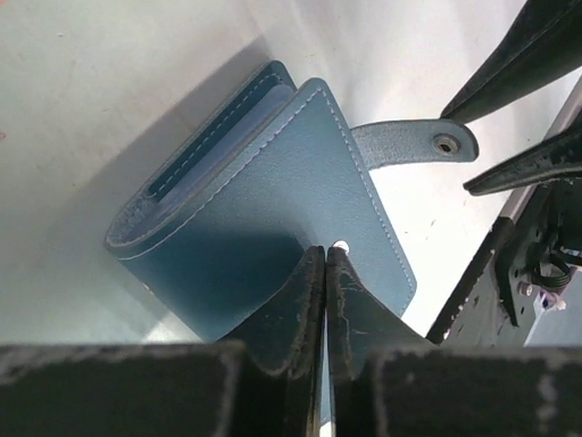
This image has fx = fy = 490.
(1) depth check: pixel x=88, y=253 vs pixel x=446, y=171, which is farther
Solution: pixel x=446, y=171
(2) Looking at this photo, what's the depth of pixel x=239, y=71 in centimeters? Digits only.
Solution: 14.7
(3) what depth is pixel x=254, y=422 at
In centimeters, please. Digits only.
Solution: 4.1
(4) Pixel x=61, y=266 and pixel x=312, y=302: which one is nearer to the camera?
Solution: pixel x=312, y=302
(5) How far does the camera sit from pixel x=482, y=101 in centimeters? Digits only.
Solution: 14.9
